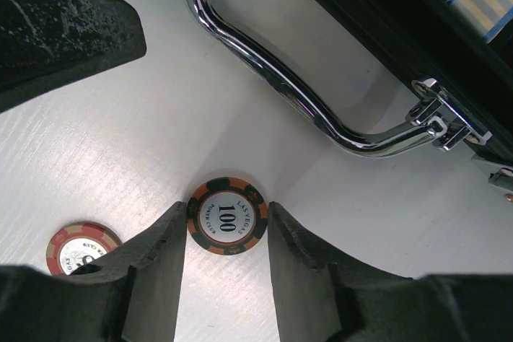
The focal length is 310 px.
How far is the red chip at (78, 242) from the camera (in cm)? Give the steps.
Real size ~ 3.7 cm
Edges: (46, 261), (107, 227)
Size in pixels = sqrt((107 - 46)**2 + (261 - 227)**2) = 70 px
Depth = focal length * real size / size in pixels = 310 * 3.7 / 70 = 16.4 cm
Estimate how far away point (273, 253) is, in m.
0.121
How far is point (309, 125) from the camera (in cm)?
14.3
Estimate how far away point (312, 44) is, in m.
0.134
